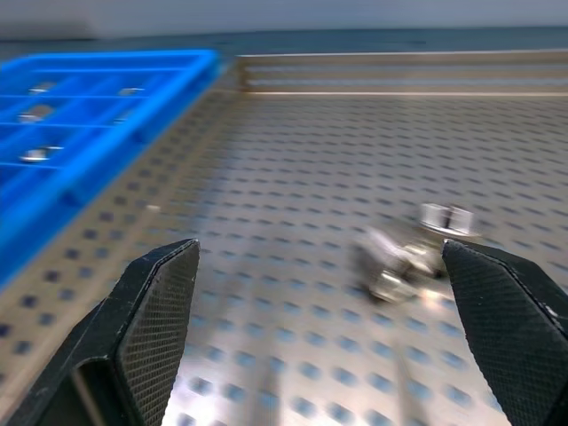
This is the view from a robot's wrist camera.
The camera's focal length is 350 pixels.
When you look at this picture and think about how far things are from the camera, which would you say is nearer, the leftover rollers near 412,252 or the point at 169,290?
The point at 169,290.
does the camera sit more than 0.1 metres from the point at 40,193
yes
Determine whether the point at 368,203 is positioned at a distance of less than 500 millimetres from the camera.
yes
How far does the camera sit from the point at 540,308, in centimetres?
Roughly 6.3 centimetres.
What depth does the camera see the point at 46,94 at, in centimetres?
Estimated at 35.3 centimetres.
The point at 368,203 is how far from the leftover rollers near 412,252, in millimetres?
Somewhere around 56 millimetres.
